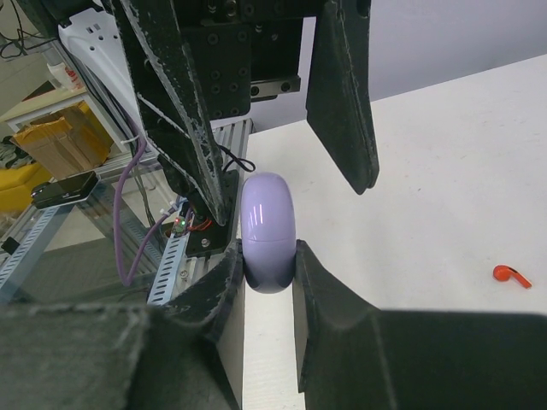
point-to-point distance point (336,255)–the closed lavender charging case near (267,214) - 32 cm
point-to-point distance point (106,271)–point (206,369) - 67 cm
point-to-point distance point (499,88)–point (74,251) - 89 cm
